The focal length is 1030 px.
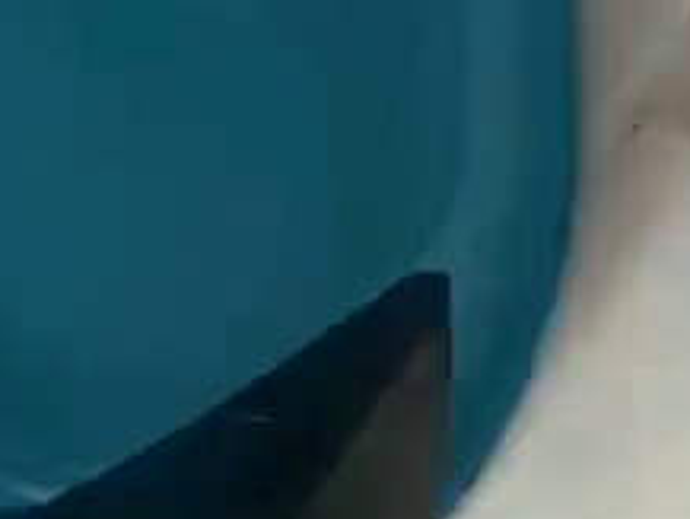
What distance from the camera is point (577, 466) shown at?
0.553 feet

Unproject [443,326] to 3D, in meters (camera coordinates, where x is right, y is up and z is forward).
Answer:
(0.009, -0.006, 0.094)

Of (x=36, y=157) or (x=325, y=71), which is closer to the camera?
(x=325, y=71)

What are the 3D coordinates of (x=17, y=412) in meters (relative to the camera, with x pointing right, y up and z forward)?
(-0.062, -0.029, 0.219)

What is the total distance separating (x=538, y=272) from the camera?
16.1cm

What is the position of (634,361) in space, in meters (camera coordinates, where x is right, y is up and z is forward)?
(0.045, -0.016, 0.158)

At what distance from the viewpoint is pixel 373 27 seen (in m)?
0.16

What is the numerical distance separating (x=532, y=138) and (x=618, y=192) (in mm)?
16

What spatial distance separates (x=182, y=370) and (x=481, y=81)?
8.0 cm

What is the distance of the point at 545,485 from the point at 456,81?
0.226 ft

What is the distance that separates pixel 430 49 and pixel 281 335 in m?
0.06

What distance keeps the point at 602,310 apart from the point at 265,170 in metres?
0.06

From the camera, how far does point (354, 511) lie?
70 mm

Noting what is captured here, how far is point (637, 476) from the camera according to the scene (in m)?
0.16

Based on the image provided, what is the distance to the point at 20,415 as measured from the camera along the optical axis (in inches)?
8.60

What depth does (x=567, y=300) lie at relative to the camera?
161 millimetres

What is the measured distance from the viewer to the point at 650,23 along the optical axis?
5.53 inches

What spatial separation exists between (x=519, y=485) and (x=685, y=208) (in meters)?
0.06

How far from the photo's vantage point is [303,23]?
0.543 ft
